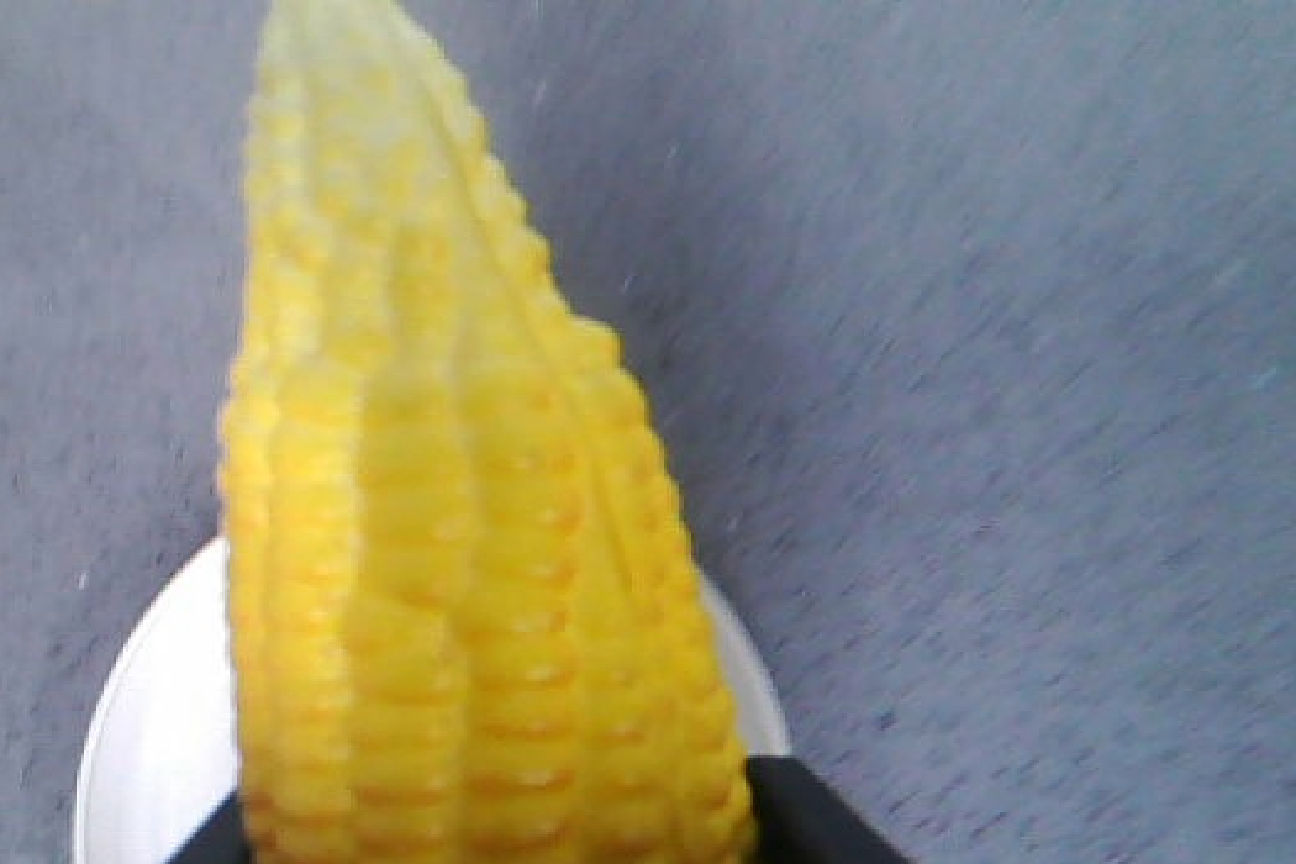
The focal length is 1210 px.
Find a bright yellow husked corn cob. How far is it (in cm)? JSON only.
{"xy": [499, 820], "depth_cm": 8.9}
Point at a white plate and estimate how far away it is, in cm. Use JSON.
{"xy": [159, 766], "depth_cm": 34.8}
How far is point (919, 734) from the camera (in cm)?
32.5
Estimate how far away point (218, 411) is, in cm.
38.6
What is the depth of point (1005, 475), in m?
0.336
